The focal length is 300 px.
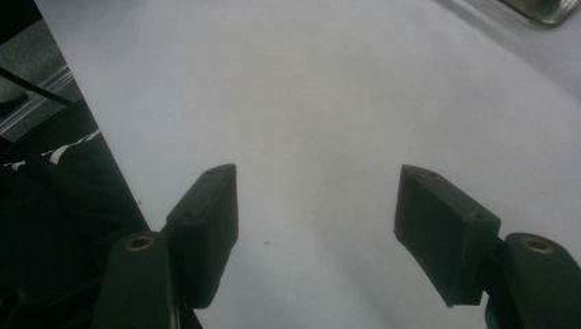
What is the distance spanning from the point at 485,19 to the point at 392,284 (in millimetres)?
175

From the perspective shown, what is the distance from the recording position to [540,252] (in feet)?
0.20

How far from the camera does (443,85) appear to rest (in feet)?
0.60

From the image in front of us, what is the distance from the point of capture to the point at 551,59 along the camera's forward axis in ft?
0.57

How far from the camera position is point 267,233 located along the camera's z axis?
174 millimetres

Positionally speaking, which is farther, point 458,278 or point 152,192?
point 152,192

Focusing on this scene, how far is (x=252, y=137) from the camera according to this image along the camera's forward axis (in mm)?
196

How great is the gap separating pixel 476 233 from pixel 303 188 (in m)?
0.12

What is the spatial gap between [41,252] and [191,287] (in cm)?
22.1

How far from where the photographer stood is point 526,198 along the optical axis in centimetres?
15.5

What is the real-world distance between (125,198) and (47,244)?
6.1 centimetres

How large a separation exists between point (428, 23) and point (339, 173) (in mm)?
119

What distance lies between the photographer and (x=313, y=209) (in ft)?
0.57

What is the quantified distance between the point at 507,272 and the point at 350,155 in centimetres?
12.2

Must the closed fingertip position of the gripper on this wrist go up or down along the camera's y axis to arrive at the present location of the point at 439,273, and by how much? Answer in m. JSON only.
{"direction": "down", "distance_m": 0.022}

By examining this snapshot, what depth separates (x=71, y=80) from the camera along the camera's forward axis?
1129 mm

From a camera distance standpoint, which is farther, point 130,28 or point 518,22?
point 130,28

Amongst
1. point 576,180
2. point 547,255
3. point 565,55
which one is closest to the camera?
point 547,255

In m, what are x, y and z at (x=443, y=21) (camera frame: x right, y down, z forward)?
(0.101, -0.095, 0.196)

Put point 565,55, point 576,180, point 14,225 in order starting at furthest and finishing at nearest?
point 14,225 → point 565,55 → point 576,180

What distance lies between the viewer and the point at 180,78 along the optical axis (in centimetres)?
22.2

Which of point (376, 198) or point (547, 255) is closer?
point (547, 255)

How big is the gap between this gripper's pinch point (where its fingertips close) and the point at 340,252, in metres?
0.07

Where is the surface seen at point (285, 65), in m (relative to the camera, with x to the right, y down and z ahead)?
(-0.003, -0.070, 0.209)

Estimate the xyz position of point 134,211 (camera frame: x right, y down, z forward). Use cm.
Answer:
(-12.7, 3.9, 24.2)

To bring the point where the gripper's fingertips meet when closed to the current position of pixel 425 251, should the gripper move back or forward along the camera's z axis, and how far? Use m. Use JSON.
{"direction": "back", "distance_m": 0.027}

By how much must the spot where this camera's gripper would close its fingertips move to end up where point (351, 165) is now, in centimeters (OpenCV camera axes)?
(2.8, -0.6, 6.5)
